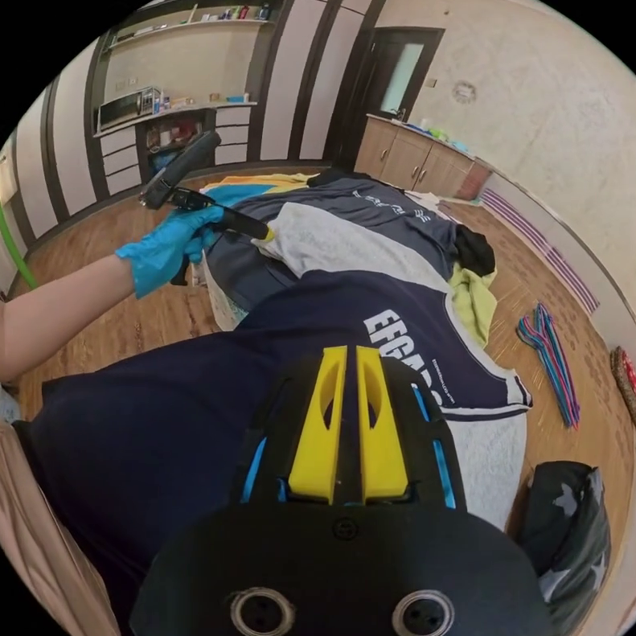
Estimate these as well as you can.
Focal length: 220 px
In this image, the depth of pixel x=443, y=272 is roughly 0.45 metres.
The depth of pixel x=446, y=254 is 0.46 metres.
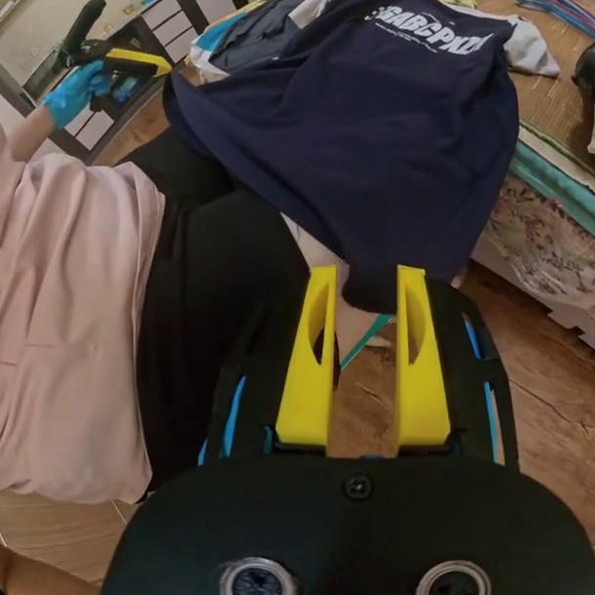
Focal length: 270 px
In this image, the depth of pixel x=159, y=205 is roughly 0.23 metres.
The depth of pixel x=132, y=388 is 0.17 metres.
